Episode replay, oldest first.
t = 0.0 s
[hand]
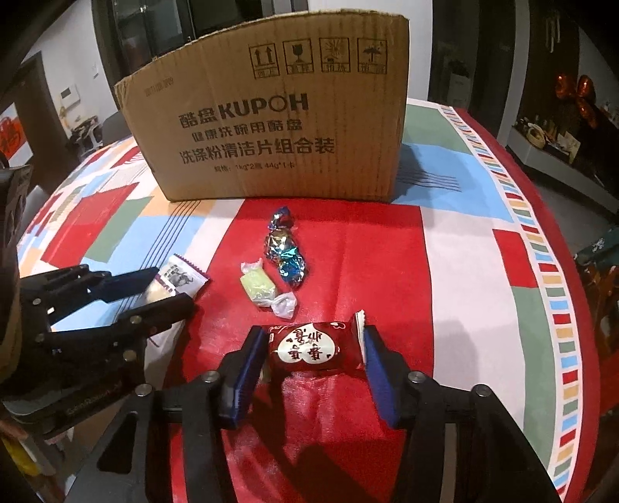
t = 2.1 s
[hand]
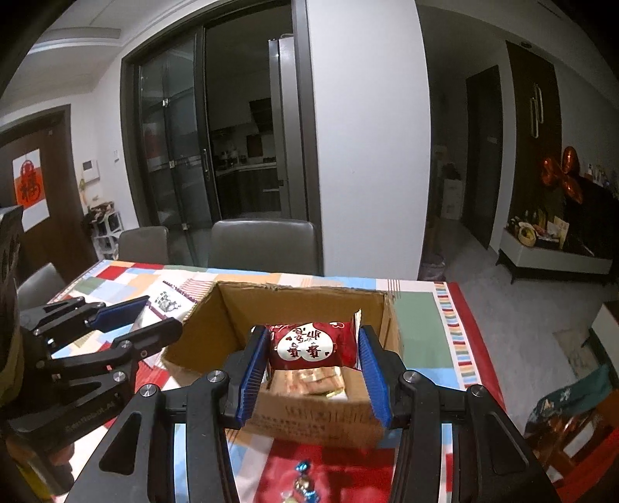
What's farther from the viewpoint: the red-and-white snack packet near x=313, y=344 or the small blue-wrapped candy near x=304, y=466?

The small blue-wrapped candy

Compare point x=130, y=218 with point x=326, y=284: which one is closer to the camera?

Point x=326, y=284

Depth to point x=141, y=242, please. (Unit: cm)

About 77.8 centimeters

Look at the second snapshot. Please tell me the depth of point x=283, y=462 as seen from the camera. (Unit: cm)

About 22.3 centimeters

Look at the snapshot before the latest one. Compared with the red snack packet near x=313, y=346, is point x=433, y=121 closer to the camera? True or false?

False

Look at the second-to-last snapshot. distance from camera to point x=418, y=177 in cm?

About 21.3 centimeters

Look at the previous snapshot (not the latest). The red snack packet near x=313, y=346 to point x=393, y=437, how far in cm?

About 6.6 centimeters

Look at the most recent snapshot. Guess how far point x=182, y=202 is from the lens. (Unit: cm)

About 158.7 centimeters

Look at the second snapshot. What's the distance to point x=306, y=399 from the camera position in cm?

About 16.5 centimeters

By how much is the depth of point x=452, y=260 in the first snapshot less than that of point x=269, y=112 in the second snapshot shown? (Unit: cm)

275.9 centimeters

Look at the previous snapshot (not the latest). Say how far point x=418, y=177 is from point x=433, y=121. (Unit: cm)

About 21.6 centimeters

